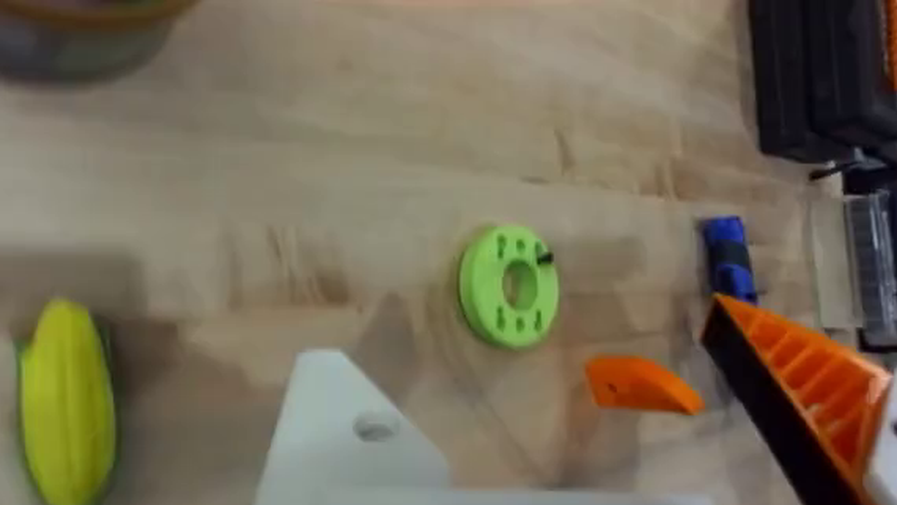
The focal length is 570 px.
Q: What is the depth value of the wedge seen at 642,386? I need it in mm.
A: Approximately 456 millimeters.
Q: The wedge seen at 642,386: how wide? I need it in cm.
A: My estimate is 4.1 centimeters.
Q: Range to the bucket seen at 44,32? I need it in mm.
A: Roughly 202 millimeters.
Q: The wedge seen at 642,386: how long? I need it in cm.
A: Around 8.6 centimeters, longest side.
